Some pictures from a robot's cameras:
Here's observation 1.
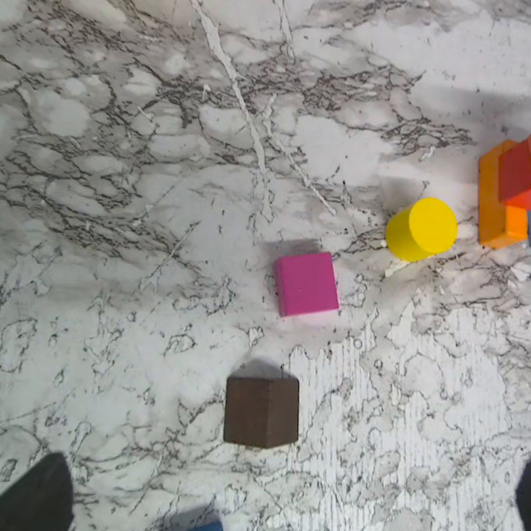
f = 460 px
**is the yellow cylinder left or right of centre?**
right

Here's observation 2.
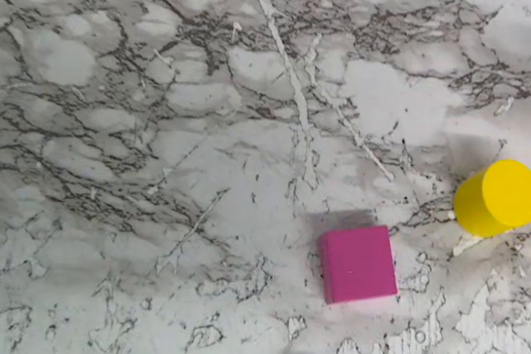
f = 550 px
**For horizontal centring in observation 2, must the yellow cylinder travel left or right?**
left

